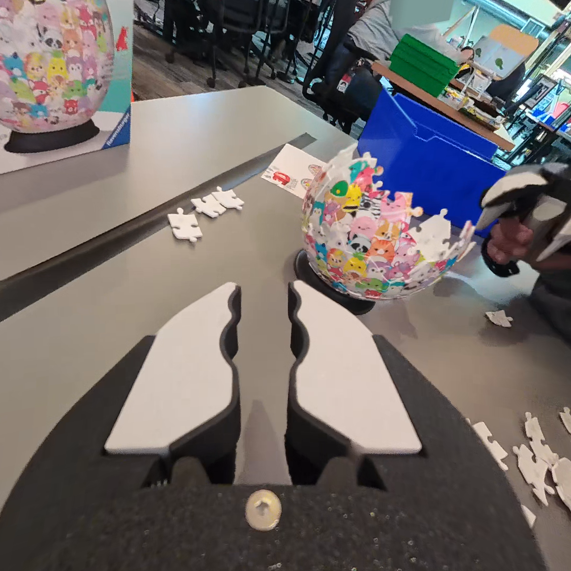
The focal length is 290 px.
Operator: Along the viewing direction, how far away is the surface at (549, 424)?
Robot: 11.0 in.
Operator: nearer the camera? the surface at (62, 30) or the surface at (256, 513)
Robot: It's the surface at (256, 513).
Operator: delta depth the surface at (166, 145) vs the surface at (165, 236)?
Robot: It's 3.8 in farther away.
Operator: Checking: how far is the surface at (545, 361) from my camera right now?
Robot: 14.0 in.
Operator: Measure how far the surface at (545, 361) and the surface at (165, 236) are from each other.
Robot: It comes to 17.2 in.
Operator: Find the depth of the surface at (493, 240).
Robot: I'd estimate 15.6 in.
